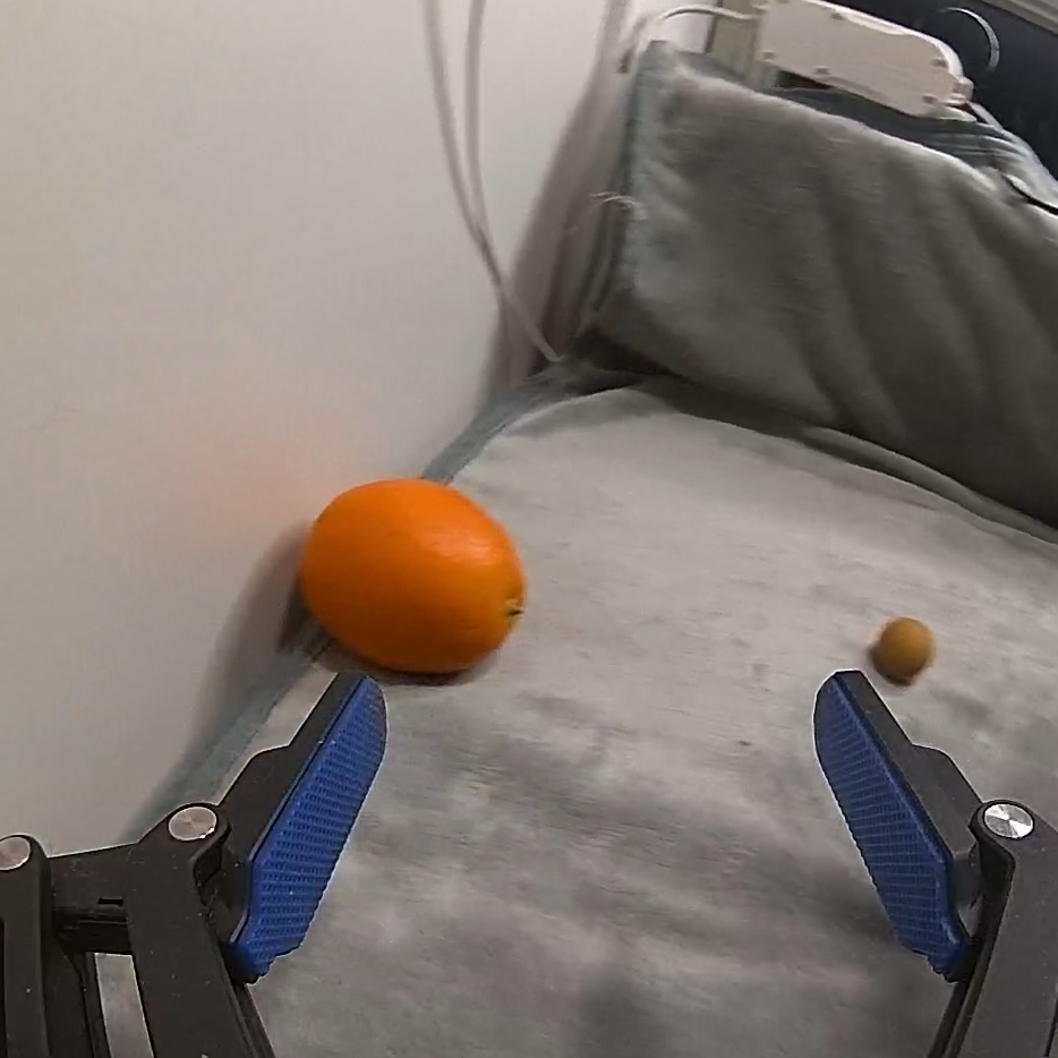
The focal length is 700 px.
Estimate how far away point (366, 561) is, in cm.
21.0
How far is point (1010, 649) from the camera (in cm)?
29.3
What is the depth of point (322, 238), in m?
0.19
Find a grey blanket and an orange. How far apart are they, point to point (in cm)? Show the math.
Grey blanket: pixel (604, 967), depth ≈ 15.4 cm
Orange: pixel (409, 573), depth ≈ 21.0 cm
Offset in the image plane ≈ 11.7 cm
Depth offset = 21.0 - 15.4 = 5.6 cm
Straight-line distance = √(offset in the image plane² + depth offset²) = √(11.7² + 5.6²) = 13.0 cm
